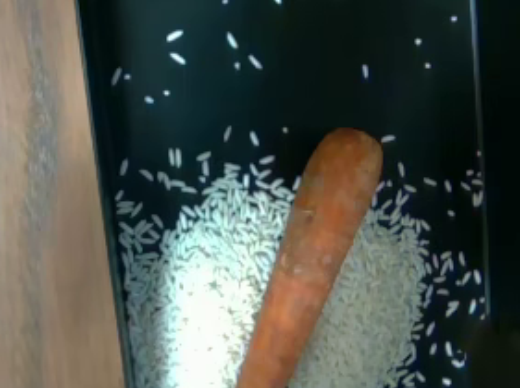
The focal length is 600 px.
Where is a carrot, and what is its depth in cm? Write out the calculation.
Position in the image: (343, 172)
Endpoints: (270, 275), (326, 295)
Apparent span = sqrt((326 - 270)^2 + (295 - 275)^2) = 59 px
Actual span ≈ 2.2 cm
Distance from the camera = focal length * actual span / apparent span = 600 * 2.2 / 59 = 22.4 cm
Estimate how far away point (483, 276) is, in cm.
27.6
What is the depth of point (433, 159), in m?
0.26
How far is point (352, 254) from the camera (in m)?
0.26
